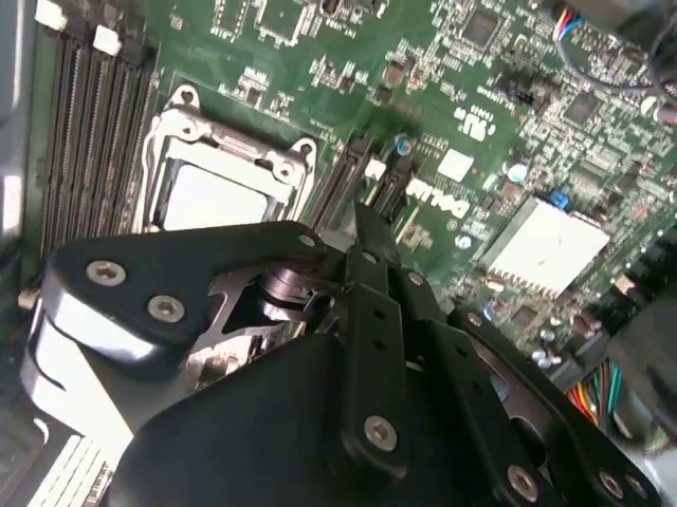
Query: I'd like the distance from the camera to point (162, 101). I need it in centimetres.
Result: 18.2 cm
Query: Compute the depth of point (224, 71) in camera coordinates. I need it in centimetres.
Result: 17.6 cm
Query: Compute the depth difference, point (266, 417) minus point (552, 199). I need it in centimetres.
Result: -13.4 cm
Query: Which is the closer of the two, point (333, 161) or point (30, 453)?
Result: point (333, 161)
